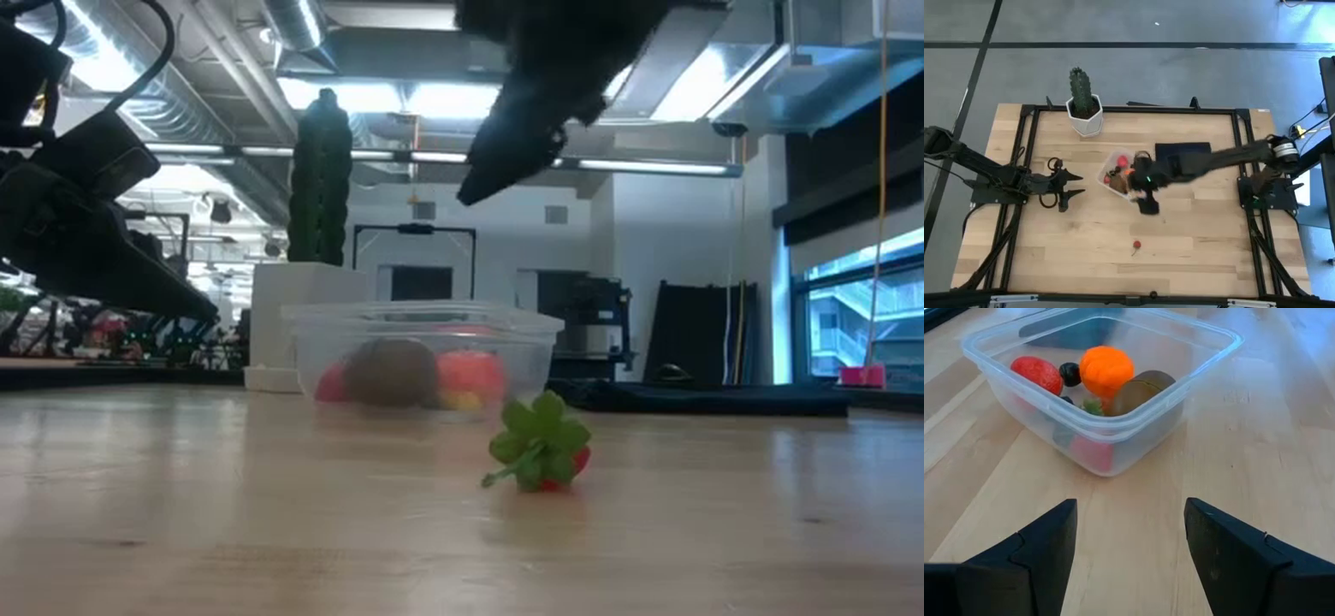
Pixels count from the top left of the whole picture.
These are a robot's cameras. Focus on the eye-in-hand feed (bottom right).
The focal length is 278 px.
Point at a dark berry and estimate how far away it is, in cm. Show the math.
Pixel: (1069, 370)
Edge pixels: (1068, 361), (1071, 386)
Size in the image = sqrt((1071 - 1068)^2 + (386 - 361)^2) = 25 px
Real size ≈ 2.4 cm
Distance from the camera = focal length * real size / size in the image = 278 * 2.4 / 25 = 26.7 cm
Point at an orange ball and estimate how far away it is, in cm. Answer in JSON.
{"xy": [1106, 366], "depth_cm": 24.5}
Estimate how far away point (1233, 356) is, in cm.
34.3
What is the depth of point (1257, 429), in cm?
24.5
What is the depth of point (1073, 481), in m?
0.207
